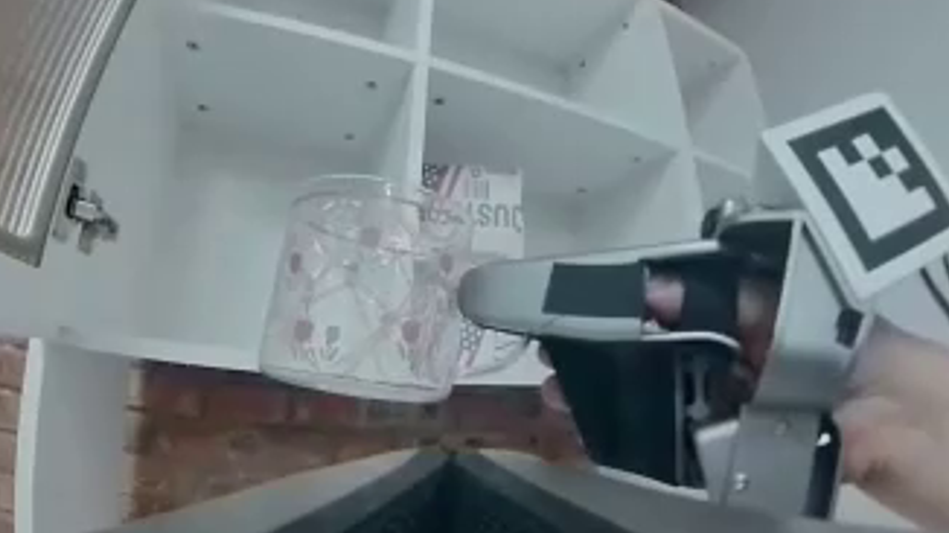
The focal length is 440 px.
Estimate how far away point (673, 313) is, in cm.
14.0
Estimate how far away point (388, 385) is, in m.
0.165
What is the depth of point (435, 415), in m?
0.665
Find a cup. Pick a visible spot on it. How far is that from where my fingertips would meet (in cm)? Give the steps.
Where the fingertips would meet: at (478, 435), depth: about 11.0 cm
Cup: at (368, 286), depth: about 16.8 cm
Ahead = object depth - fingertip depth = 16.8 - 11.0 = 5.8 cm
Right of the fingertips: about -3.9 cm
Down from the fingertips: about -3.3 cm
Total distance = sqrt(ahead^2 + right^2 + down^2) = sqrt(5.8^2 + (-3.9)^2 + (-3.3)^2) = 7.7 cm
